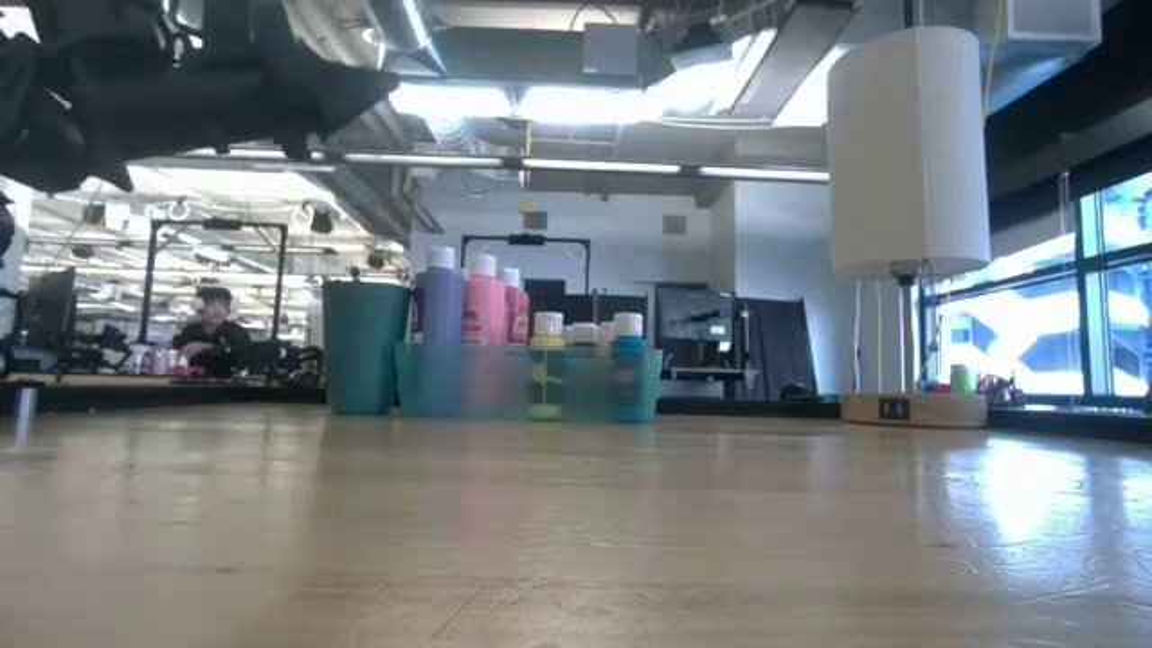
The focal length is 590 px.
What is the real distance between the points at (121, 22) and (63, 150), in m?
0.094
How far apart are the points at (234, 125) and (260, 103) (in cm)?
2.4
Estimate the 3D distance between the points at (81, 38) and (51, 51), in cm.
2.2
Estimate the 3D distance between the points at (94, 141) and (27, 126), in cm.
3.5
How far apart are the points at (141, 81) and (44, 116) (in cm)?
5.9
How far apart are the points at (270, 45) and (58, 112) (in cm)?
16.8
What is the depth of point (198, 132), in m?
0.412
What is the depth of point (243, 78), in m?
0.414
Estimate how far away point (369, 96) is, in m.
0.463
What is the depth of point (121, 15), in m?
0.395
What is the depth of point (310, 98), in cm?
38.5
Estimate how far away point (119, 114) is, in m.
0.385
